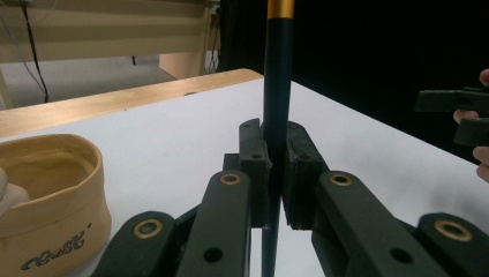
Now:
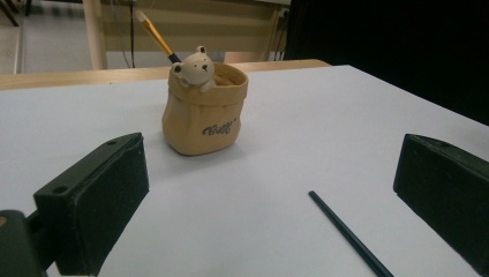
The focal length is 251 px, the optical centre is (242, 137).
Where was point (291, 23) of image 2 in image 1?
[223, 23]
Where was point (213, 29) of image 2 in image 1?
[139, 31]
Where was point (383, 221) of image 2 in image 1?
out of view
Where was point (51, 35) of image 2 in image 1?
out of view
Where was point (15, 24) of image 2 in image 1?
out of view
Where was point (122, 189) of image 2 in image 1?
on the gripper
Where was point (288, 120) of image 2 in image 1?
[198, 175]
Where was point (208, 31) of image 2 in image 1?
[132, 33]
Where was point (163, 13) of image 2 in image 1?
[71, 15]
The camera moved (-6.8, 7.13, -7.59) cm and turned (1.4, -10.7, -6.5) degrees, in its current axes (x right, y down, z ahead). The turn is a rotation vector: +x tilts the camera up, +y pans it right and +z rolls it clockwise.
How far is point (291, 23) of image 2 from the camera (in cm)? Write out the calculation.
In image 1: (223, 23)
Lens distortion: small
Corrected for the turn = (223, 23) rotated by (-1.4, 10.7, 6.5) degrees = (283, 31)
Disparity in x = 283 − 291 = -8 px, too small to triangulate
Depth by eye ≈ 156.4 cm
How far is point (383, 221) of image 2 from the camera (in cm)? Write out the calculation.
In image 1: out of view, so can't triangulate
Depth by eye ≈ 23.1 cm
